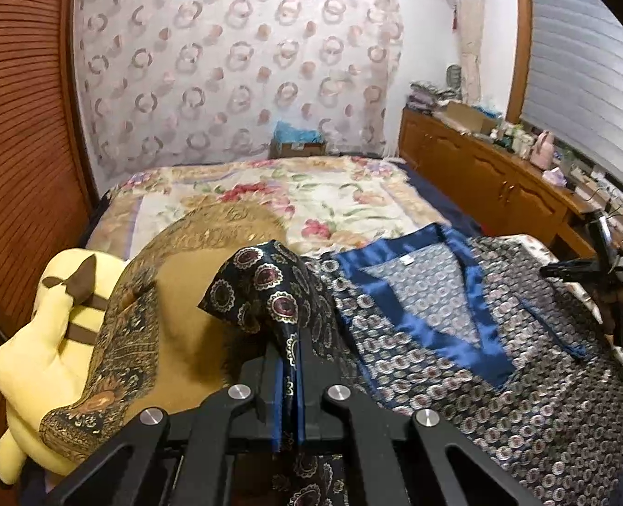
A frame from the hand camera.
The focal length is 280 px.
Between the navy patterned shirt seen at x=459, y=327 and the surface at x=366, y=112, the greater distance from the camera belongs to the surface at x=366, y=112.
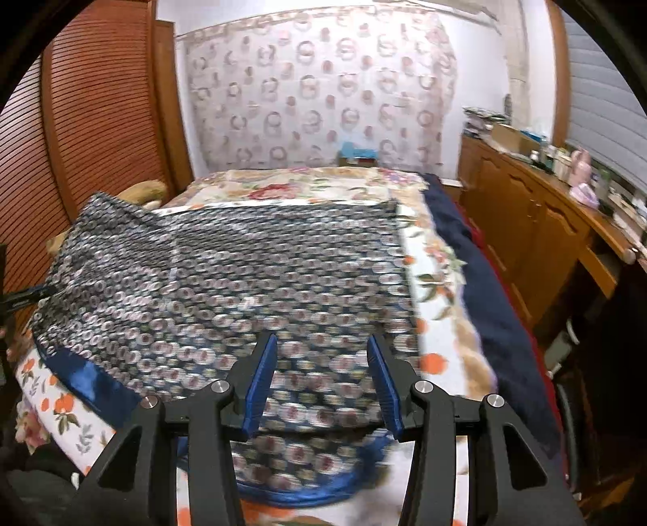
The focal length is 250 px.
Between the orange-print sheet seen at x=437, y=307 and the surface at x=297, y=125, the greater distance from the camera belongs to the surface at x=297, y=125.
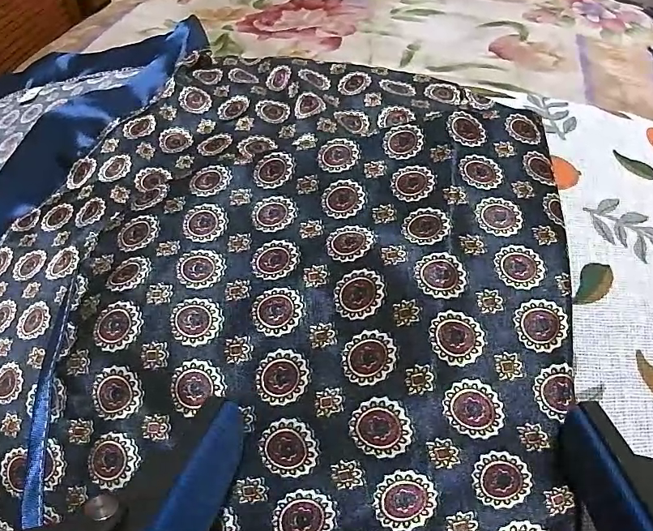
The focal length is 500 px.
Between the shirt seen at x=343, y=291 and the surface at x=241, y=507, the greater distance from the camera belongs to the shirt seen at x=343, y=291.
